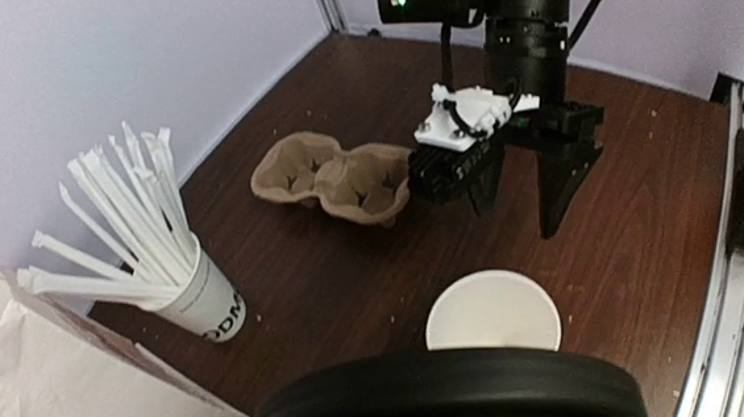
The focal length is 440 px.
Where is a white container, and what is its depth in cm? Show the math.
Pixel: (491, 309)
Edges: (432, 309), (556, 309)
Size in the image = 556 − 432 = 124 px
Real size ≈ 8.3 cm
Depth = focal length × real size / size in the image = 440 × 8.3 / 124 = 29.5 cm
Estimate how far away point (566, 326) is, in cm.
38.7
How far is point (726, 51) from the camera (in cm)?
48.4
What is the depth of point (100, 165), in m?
0.319
